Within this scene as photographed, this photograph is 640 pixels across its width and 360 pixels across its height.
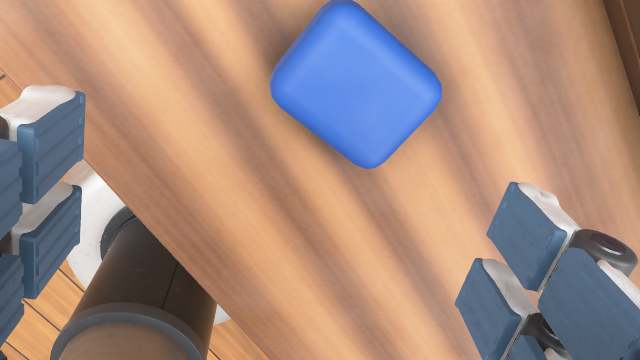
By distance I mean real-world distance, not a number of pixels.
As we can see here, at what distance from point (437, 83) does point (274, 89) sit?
0.06 m

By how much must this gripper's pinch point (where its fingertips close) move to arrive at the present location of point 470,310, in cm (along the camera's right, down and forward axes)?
(5.5, 3.2, 0.8)

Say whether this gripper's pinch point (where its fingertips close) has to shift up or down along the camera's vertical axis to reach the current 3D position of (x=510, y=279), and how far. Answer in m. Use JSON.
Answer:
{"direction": "down", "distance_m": 0.021}

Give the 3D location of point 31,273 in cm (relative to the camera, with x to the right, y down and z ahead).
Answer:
(-7.0, 2.3, 12.1)

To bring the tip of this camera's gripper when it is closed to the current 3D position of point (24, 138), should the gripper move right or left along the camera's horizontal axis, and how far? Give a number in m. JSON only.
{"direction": "left", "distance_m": 0.055}

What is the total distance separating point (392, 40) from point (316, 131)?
4.6 cm

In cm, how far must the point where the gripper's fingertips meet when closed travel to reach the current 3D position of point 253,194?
9.6

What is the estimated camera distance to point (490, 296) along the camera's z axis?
146 millimetres

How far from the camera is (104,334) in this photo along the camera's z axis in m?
0.50

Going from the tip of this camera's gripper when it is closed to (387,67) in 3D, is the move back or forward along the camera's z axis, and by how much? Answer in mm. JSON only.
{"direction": "forward", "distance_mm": 38}

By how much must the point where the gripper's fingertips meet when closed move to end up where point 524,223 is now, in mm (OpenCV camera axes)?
(64, 3, -13)

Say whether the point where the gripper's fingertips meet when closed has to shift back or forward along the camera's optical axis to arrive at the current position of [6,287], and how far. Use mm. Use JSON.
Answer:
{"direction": "back", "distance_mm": 43}

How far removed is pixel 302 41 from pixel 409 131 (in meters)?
0.06

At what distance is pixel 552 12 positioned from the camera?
0.21 meters

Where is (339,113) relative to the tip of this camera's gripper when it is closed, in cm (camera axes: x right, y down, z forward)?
(1.5, -3.5, 4.5)

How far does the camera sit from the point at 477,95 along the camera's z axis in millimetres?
225

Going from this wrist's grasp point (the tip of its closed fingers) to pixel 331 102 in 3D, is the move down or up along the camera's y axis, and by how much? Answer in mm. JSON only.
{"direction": "up", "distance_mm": 39}

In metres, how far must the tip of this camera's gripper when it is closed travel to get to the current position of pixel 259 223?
0.10

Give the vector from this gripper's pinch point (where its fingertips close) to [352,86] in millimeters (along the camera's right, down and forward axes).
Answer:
(20, -45, 40)

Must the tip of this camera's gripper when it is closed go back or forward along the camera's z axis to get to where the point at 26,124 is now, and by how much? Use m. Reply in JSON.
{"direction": "back", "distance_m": 0.043}
